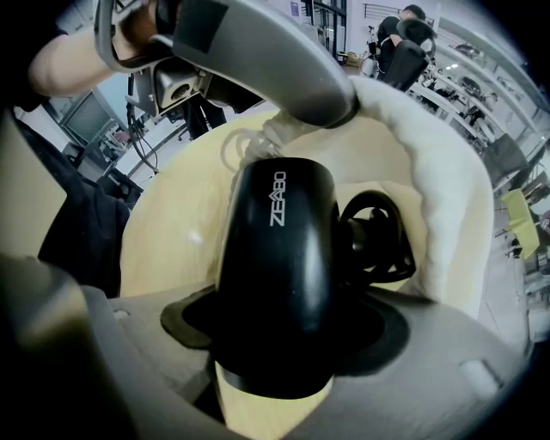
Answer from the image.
[request] How far away from the viewer does the surface at (181,152) sit?
[reply] 21.5 cm
[request] In this picture, how far from the camera is the surface at (176,143)?
[reply] 170.6 cm
[request] How far are the surface at (181,152) and the surface at (180,153) from each other?
[reply] 0.4 cm
[request] Can you tell how far the surface at (180,153) is from the camera?
[reply] 21.5 cm
